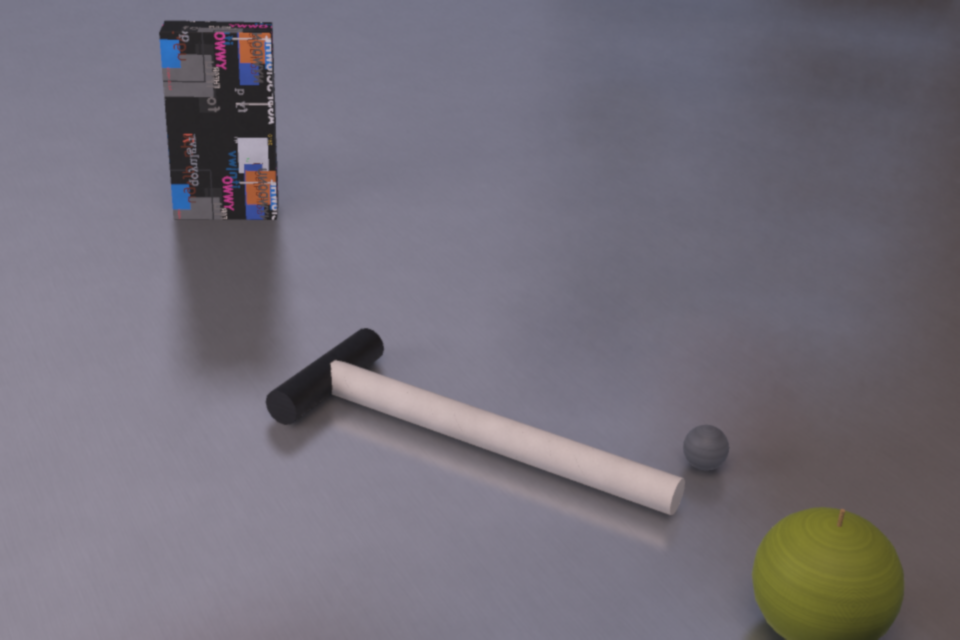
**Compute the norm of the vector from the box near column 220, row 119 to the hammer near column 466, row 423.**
44.1 centimetres

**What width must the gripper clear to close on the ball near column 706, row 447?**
3.0 centimetres

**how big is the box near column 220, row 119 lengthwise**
18.3 centimetres

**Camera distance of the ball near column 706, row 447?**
82.6 centimetres

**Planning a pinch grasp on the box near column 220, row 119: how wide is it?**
9.8 centimetres

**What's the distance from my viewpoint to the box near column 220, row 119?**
112.8 centimetres

